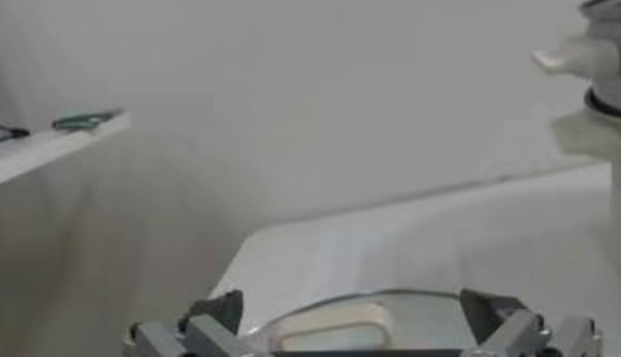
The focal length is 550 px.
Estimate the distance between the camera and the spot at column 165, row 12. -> About 0.744 meters.
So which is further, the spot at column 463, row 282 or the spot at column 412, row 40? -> The spot at column 412, row 40 is farther.
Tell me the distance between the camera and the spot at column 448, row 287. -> It's 0.503 meters away.
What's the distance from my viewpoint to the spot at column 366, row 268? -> That's 0.585 meters.
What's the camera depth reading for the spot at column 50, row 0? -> I'd say 0.768 meters.
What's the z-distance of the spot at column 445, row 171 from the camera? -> 0.744 meters.
